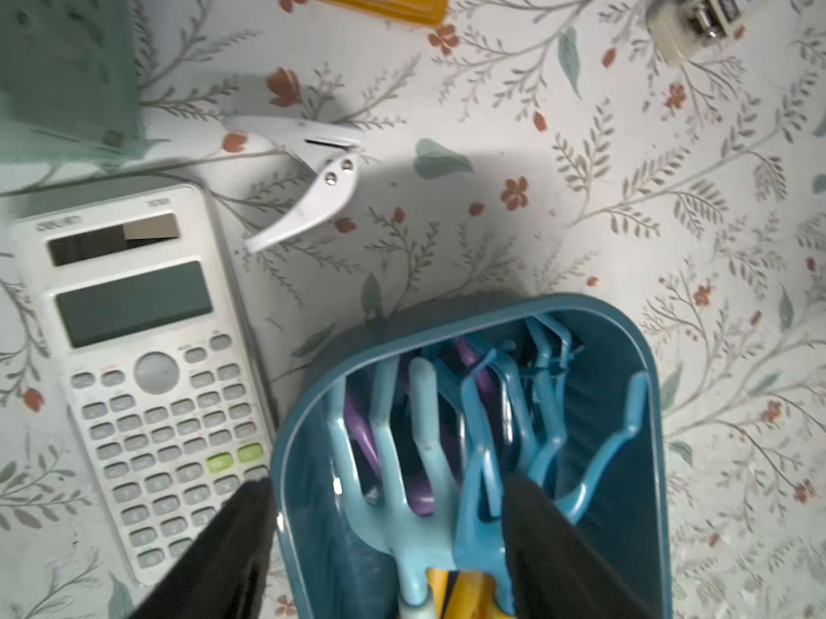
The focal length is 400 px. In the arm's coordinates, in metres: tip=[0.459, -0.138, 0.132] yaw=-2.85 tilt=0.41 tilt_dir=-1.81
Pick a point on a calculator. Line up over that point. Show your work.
Calculator: at (156, 387)
Going straight down, the gripper lands at: (336, 353)
Gap right in the picture: about -0.079 m
Gap up in the picture: about -0.007 m
Picture right, in the arm's axes = (cos(yaw), sin(yaw)) = (cos(-2.85), sin(-2.85)) = (-0.958, -0.287)
Picture up, in the arm's axes = (-sin(yaw), cos(yaw)) = (0.287, -0.958)
Move = gap right * picture right + gap up * picture up = -0.079 * (-0.958, -0.287) + (-0.007) * (0.287, -0.958) = (0.074, 0.029) m
Target = tip + move = (0.459, -0.138) + (0.074, 0.029) = (0.533, -0.109) m
Distance to move = sqrt(0.074^2 + 0.029^2) = 0.079 m
Lined up before moving (within 0.02 m)? 0.079 >= 0.02, so no
